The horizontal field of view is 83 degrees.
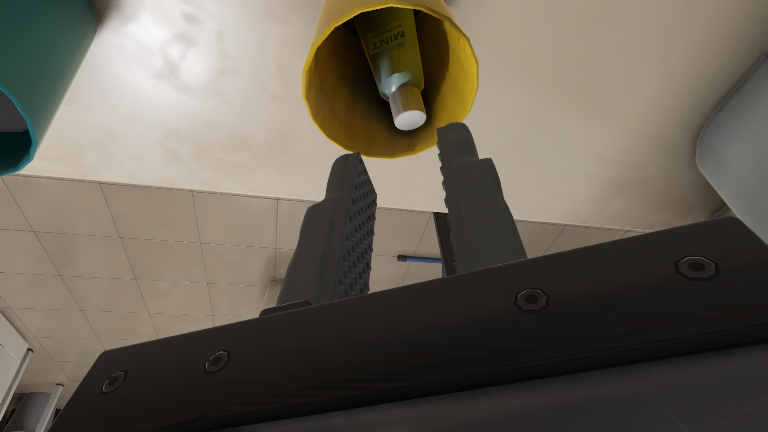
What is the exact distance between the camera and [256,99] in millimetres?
282

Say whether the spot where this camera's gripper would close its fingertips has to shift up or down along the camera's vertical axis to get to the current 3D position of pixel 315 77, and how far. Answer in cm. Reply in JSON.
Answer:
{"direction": "up", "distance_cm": 4.2}

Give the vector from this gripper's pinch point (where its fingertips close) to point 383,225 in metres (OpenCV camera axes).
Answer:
(-0.010, 0.058, 1.624)

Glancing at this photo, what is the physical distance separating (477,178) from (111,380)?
8.9 cm

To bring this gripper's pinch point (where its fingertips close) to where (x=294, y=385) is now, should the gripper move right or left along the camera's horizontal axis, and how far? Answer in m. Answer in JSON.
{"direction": "left", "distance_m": 0.020}

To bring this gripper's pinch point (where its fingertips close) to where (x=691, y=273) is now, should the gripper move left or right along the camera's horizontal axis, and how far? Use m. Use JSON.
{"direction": "right", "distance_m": 0.031}

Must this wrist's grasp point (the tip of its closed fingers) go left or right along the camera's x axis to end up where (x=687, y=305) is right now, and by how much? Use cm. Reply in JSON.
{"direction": "right", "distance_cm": 2.9}

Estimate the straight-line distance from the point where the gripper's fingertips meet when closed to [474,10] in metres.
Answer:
0.143

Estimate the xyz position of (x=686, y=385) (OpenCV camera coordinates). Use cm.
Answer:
(3.1, 1.7, 4.4)

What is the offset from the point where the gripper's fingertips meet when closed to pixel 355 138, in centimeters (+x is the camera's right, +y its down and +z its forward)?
(-2.1, -1.7, 4.7)

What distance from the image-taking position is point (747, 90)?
11.35 inches

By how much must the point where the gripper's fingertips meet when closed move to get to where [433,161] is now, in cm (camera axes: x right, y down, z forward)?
(3.0, -2.3, 17.8)

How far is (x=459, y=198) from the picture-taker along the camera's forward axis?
0.356 ft

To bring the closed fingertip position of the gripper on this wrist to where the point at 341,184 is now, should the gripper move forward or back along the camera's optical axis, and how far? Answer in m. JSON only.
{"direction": "back", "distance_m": 0.020}

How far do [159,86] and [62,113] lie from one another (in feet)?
0.229

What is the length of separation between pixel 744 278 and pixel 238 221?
1.760 metres

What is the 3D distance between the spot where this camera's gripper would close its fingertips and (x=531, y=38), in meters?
0.163

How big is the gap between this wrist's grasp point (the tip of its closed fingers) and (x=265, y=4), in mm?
147

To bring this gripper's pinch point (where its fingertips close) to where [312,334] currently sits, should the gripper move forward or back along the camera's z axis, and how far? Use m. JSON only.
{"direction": "back", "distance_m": 0.086}

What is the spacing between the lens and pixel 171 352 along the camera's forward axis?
7.7 cm
